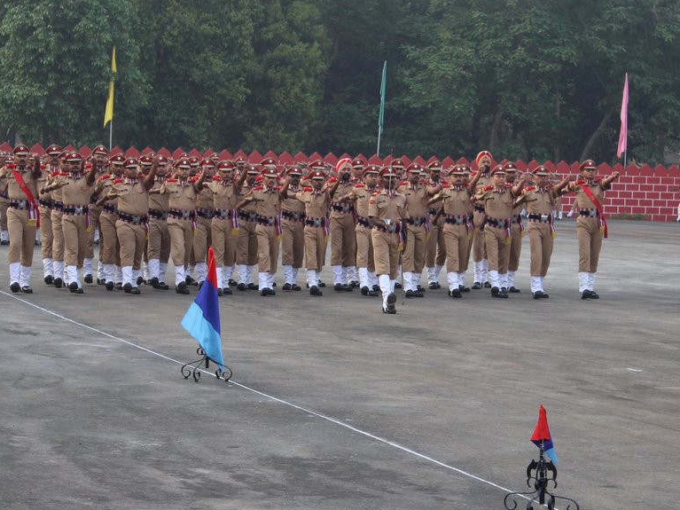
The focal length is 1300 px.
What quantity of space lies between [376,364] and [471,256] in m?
17.3

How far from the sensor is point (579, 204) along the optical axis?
2149cm

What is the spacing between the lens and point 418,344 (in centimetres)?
1542

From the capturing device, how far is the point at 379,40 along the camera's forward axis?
71967 mm

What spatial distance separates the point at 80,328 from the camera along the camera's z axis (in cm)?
1573

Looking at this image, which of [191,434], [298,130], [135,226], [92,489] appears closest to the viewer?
[92,489]

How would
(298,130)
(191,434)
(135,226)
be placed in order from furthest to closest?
(298,130), (135,226), (191,434)

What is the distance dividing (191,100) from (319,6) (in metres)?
11.0

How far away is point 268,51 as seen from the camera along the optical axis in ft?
212

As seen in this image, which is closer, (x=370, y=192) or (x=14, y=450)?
(x=14, y=450)

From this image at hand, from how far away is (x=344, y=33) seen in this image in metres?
71.8

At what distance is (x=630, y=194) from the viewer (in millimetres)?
57429

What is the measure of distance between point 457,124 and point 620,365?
180ft

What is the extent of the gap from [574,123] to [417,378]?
5938cm

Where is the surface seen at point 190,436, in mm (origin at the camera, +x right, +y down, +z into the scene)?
(-1135, 1377, 9867)

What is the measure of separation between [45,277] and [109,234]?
135cm

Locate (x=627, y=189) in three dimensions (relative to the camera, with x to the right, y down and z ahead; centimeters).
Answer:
(1268, -290, 5746)

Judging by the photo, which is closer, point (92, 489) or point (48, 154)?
point (92, 489)

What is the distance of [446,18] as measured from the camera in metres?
67.7

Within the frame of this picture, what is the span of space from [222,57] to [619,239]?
88.2 feet

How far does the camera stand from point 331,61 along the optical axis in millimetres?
71598

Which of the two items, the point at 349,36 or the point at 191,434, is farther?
the point at 349,36

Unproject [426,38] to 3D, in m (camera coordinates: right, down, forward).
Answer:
(4.65, -11.58, 69.77)
